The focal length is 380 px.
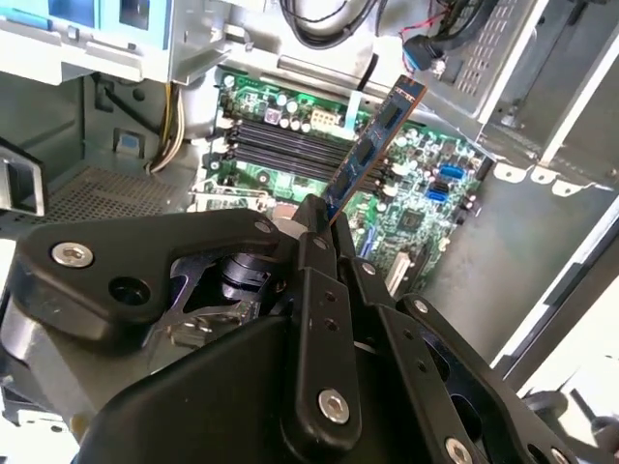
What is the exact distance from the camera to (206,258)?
9.3 centimetres

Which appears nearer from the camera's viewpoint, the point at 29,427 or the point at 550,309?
the point at 550,309

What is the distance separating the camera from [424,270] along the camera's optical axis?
0.401 m

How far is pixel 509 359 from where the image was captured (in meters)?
0.253

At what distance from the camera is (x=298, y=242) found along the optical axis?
0.404 ft

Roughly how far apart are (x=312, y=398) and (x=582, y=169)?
25.0 centimetres

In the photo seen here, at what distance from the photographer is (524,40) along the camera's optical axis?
0.582ft

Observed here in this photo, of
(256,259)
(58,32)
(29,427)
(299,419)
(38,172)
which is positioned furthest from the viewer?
(29,427)

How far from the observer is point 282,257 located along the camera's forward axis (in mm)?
112

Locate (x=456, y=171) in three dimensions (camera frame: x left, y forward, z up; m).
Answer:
(-0.132, 0.342, 0.054)

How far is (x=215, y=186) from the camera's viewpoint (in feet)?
1.094

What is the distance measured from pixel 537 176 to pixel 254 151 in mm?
213

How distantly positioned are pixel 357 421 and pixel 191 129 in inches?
12.26

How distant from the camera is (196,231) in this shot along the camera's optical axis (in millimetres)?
93

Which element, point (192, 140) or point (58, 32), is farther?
point (192, 140)

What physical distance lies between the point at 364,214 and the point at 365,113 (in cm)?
9.5

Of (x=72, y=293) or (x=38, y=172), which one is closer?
(x=72, y=293)

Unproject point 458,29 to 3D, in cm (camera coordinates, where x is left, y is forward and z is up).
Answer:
(-9.4, 23.8, 12.7)

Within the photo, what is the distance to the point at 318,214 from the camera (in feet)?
0.491

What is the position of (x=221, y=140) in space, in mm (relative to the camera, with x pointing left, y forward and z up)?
(72, 315, 75)

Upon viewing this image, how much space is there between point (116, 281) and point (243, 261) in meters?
0.040

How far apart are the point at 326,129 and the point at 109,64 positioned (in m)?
0.188

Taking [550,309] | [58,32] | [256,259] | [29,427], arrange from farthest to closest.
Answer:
[29,427] > [550,309] > [58,32] > [256,259]
